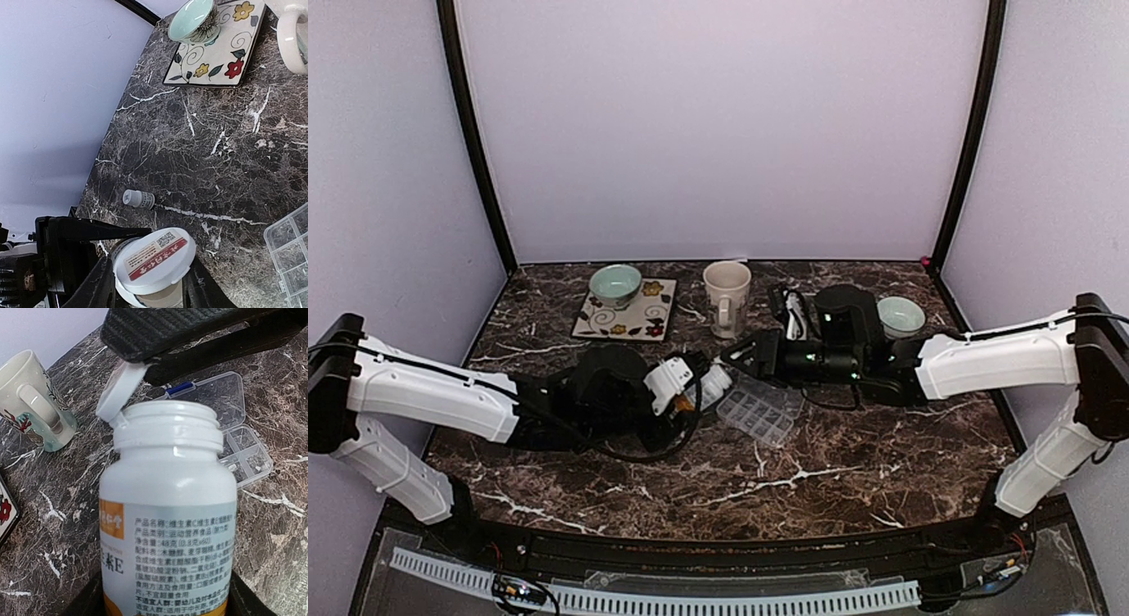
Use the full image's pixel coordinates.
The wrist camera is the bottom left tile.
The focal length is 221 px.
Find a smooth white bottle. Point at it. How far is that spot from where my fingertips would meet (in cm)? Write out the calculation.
Where the fingertips would meet: at (164, 579), depth ~ 9.2 cm
Smooth white bottle: at (167, 500), depth ~ 5.6 cm
Forward = object depth - fingertip depth = 5.6 - 9.2 = -3.6 cm
Right of the fingertips ~ 0.0 cm
Down from the fingertips ~ -4.4 cm
Distance = sqrt(forward**2 + right**2 + down**2) = sqrt((-3.6)**2 + 0.0**2 + (-4.4)**2) = 5.7 cm
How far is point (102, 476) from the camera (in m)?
0.069
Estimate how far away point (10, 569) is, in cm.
23.0
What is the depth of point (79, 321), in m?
0.517
